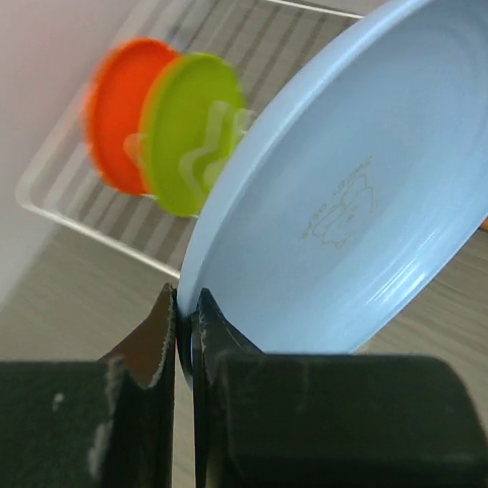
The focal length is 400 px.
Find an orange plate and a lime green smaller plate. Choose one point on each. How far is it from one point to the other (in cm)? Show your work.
Orange plate: pixel (129, 70), depth ≈ 37.2 cm
Lime green smaller plate: pixel (194, 106), depth ≈ 37.1 cm
Gap in the image plane ≈ 7.0 cm
Depth gap = 37.2 - 37.1 = 0.1 cm
Distance = √(gap in the image plane² + depth gap²) = √(7.0² + 0.1²) = 7.0 cm
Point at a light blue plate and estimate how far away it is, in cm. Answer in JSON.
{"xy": [380, 158], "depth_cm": 16.9}
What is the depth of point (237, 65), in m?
0.485
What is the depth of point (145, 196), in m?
0.451
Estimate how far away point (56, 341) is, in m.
0.420
